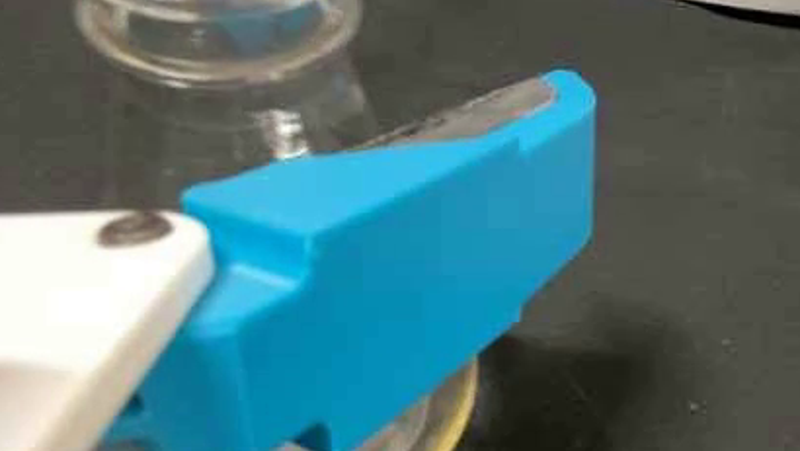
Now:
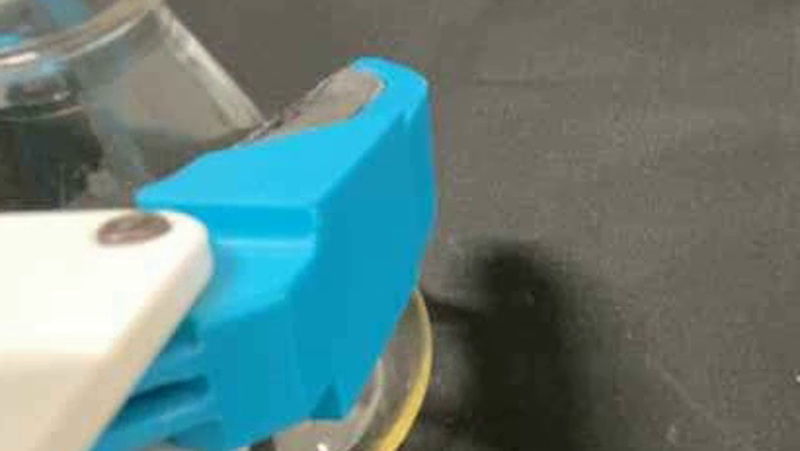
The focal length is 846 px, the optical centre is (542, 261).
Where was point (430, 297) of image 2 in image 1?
hidden
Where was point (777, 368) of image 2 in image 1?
[677, 394]
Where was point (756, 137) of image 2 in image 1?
[679, 180]
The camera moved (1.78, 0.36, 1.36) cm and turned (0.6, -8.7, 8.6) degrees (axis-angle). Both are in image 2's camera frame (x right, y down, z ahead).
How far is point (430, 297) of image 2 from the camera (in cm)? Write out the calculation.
Match in image 1: hidden, so can't triangulate
Depth ≈ 22.3 cm
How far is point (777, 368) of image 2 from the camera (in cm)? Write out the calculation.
Match in image 1: (677, 394)
Lens distortion: small
Without the rotation = (677, 394) rotated by (-0.6, 8.7, -8.6) degrees = (833, 376)
Shift in x = 833 − 777 = 56 px
Pixels from centre = 833 − 542 = 291 px
Depth = (focal length × move right − pixels from centre × move ahead) / shift = (846 × 1.78 − 291 × 1.36) / 56 = (1505.88 − 395.76) / 56 = 1110.12 / 56 = 19.8 cm
